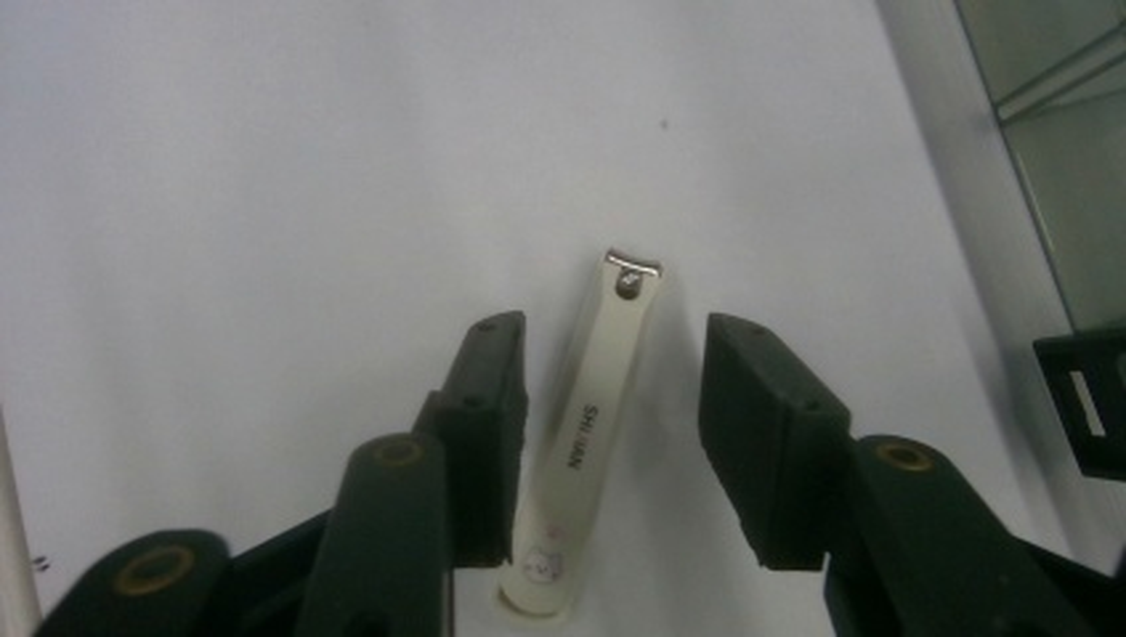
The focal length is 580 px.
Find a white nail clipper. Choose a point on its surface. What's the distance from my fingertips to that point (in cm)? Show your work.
Where the fingertips would meet: pixel (607, 352), depth ≈ 11.2 cm
White nail clipper: pixel (556, 510), depth ≈ 10.2 cm
Forward = object depth - fingertip depth = 10.2 - 11.2 = -1.0 cm
Right of the fingertips ≈ -1.0 cm
Down from the fingertips ≈ 2.7 cm
Distance = √(forward² + right² + down²) = √((-1.0)² + (-1.0)² + 2.7²) = 3.0 cm
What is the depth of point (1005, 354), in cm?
11.6
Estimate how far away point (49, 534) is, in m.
0.113
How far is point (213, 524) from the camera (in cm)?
11.3
